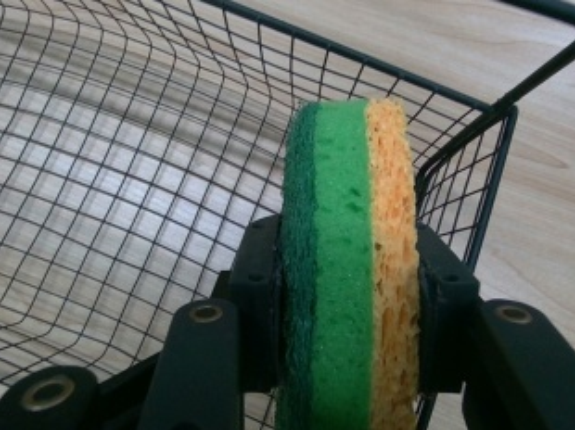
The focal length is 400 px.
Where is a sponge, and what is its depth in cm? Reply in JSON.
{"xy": [347, 390], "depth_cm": 6.9}
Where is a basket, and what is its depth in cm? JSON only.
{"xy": [119, 102], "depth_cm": 20.3}
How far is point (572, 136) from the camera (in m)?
0.211
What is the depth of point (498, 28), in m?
0.222
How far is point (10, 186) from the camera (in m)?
0.192
